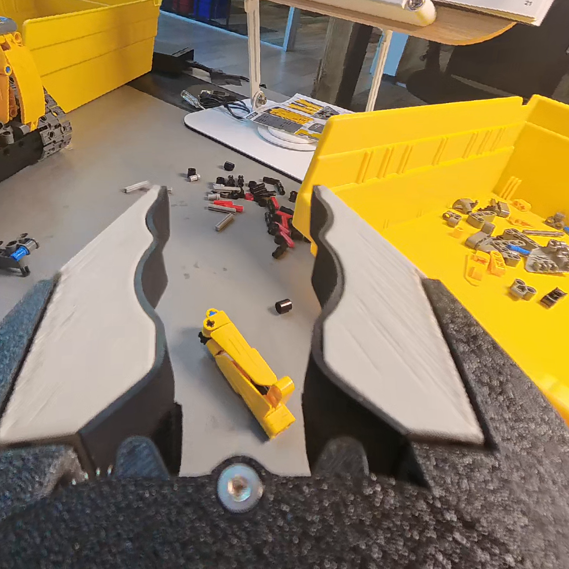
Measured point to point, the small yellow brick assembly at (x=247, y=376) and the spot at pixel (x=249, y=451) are 3.2 cm apart.
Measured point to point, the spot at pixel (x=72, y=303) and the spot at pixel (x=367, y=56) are 412.4 cm apart.
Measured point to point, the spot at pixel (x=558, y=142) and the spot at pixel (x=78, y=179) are 43.9 cm apart.
